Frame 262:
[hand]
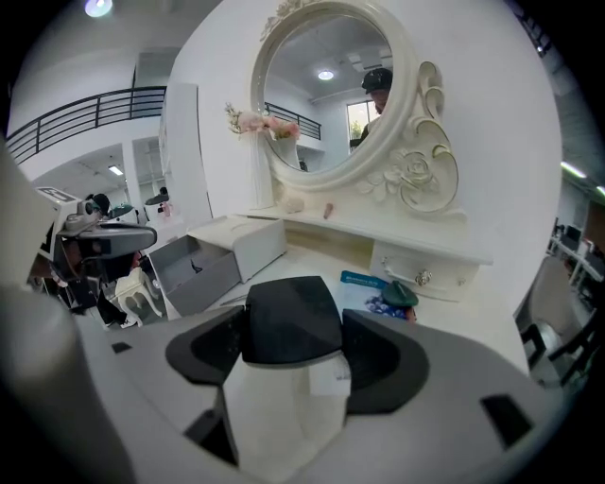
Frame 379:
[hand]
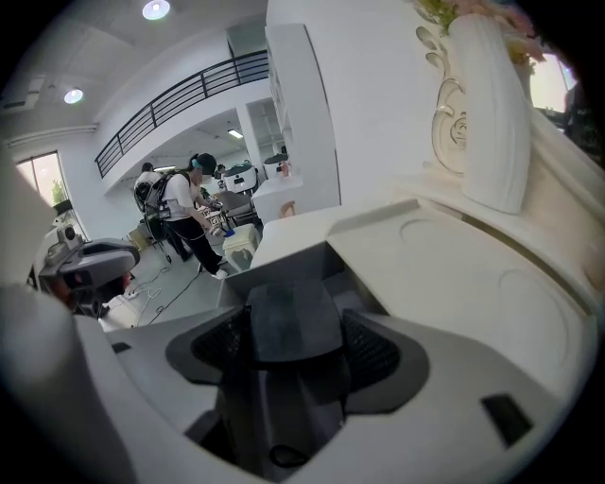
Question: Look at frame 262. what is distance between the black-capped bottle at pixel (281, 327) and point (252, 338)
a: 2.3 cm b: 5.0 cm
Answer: a

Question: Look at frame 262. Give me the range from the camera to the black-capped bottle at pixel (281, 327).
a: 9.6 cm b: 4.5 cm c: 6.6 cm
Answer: a

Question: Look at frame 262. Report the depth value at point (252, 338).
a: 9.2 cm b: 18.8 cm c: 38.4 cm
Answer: a

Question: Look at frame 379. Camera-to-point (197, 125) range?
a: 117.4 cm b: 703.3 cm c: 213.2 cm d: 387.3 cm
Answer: c

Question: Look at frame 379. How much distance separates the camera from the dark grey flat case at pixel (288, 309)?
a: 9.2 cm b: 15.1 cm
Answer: a

